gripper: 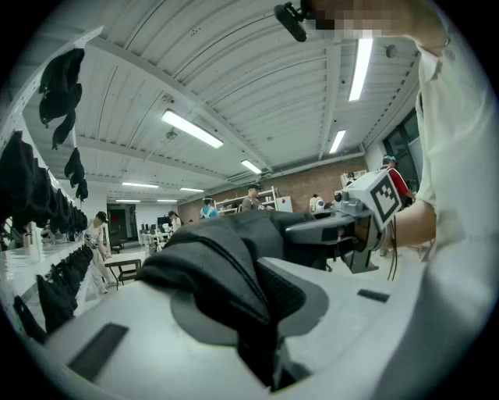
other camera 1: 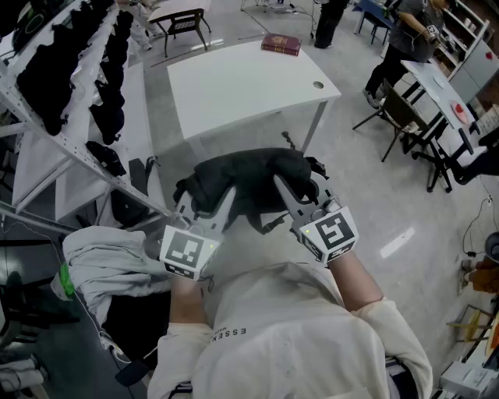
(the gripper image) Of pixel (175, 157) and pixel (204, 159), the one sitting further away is pixel (204, 159).
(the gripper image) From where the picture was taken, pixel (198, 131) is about 5.5 feet away.
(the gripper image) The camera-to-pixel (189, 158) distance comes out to 9.9 feet.
